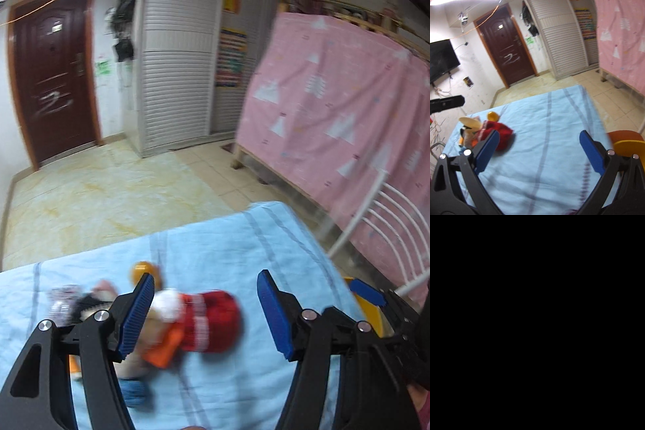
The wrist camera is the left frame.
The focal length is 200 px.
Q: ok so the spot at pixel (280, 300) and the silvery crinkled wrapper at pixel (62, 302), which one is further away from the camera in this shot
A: The silvery crinkled wrapper at pixel (62, 302) is the more distant one.
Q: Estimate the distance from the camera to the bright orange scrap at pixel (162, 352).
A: Looks like 0.170 meters.
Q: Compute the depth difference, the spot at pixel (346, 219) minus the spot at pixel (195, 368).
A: The spot at pixel (346, 219) is 0.933 meters farther back.
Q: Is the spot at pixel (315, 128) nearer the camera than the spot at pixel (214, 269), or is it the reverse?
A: I'd say the spot at pixel (214, 269).
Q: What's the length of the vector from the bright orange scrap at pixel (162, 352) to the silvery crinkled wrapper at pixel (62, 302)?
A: They're about 0.134 meters apart.
